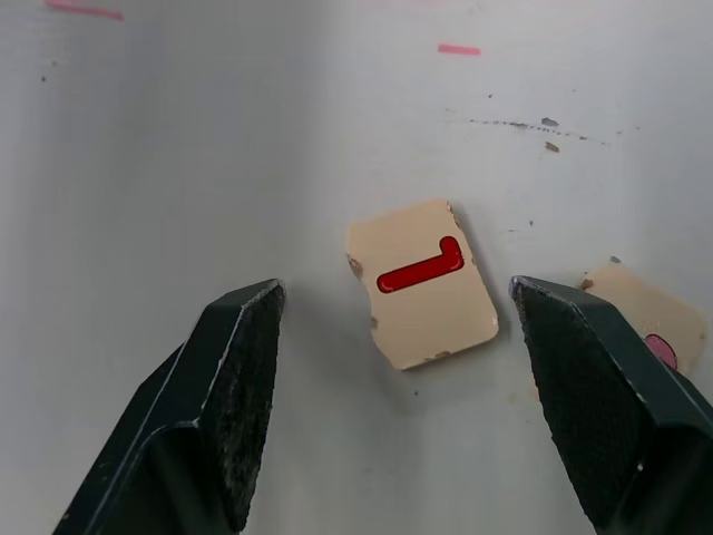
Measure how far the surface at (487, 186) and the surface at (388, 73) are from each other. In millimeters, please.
roughly 41 mm

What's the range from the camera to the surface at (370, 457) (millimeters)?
roughly 96 mm

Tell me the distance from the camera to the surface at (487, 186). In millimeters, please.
roughly 112 mm

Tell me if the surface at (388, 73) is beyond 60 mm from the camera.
yes

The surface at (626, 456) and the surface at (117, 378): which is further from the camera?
the surface at (117, 378)

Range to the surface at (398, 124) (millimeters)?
roughly 116 mm

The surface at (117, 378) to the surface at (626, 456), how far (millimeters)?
roughly 100 mm

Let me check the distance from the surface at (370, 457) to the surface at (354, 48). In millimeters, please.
roughly 105 mm

